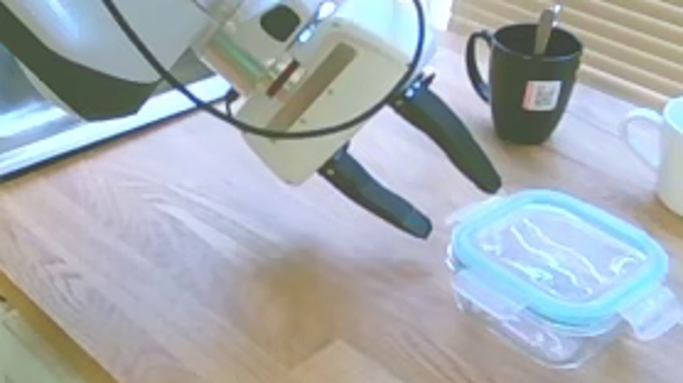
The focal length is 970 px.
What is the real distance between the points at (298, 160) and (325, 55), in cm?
11.6
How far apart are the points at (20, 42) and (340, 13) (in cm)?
21.2
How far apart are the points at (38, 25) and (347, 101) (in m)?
0.240
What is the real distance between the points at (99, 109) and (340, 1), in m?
0.178
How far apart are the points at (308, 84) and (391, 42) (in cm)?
9.2
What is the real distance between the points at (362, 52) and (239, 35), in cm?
8.9
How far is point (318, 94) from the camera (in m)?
0.711
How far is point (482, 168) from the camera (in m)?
0.689
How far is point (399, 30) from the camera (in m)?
0.647
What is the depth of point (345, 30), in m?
0.650
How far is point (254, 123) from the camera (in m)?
0.774
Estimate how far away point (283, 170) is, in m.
0.790
